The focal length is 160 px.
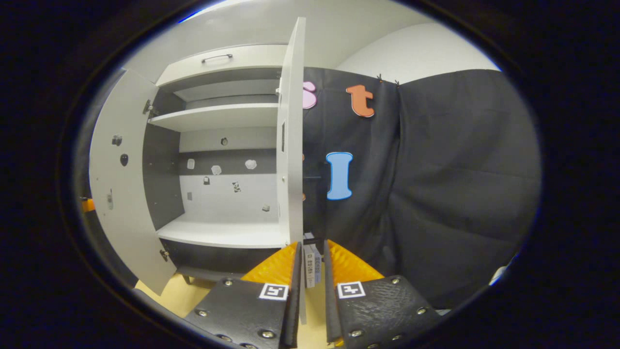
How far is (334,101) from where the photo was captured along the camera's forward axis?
0.49m

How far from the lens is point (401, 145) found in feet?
1.66

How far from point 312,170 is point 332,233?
0.887 feet

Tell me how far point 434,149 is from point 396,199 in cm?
25.8

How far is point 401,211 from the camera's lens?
1.641ft

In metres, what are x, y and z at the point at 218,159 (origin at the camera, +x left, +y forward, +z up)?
(0.228, 0.331, 0.052)

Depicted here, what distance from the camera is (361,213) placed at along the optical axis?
53.4 cm

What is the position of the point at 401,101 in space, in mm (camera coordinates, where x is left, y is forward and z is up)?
(-382, 493, 368)

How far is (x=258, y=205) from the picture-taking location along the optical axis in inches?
14.66

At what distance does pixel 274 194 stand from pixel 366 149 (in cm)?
35.7

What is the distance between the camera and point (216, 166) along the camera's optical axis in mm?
333

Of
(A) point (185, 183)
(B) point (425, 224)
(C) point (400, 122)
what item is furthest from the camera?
(C) point (400, 122)

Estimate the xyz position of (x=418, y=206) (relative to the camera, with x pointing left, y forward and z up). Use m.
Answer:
(-0.372, 0.434, -0.110)

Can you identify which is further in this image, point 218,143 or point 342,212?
point 342,212

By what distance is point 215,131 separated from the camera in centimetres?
31.4

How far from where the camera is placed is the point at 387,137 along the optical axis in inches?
20.02

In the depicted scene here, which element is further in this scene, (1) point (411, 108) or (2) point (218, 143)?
(1) point (411, 108)

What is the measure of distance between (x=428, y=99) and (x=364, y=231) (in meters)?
0.64

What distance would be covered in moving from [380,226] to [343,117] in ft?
1.66

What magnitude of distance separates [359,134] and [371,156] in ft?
0.32

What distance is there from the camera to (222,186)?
0.34 meters

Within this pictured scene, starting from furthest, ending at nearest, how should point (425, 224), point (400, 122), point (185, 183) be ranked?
point (400, 122) > point (425, 224) > point (185, 183)

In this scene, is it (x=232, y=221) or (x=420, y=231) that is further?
(x=420, y=231)
